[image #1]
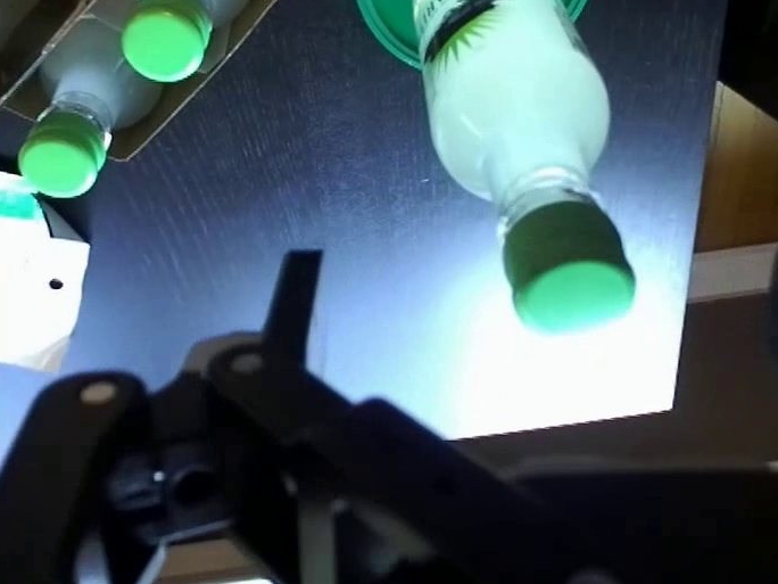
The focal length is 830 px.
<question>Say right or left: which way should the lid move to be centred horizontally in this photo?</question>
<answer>Left.</answer>
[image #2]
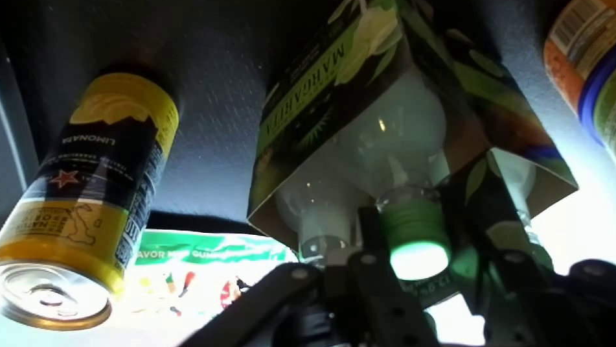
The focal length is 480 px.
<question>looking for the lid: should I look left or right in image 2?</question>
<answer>Left.</answer>
